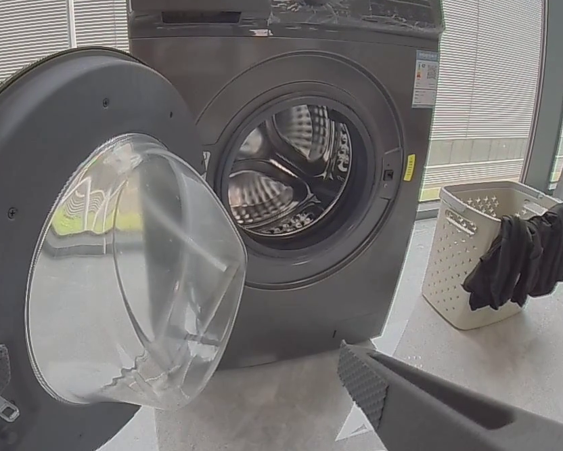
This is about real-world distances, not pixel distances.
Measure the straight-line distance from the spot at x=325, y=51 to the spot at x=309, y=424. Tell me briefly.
I get 714 mm.
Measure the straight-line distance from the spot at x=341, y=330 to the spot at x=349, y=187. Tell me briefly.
I get 352 mm.
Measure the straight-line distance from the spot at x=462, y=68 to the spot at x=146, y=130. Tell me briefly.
I get 1689 mm.
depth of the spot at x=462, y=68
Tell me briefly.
Estimated at 1543 mm.
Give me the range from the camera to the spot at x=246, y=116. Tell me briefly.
Approximately 552 mm.
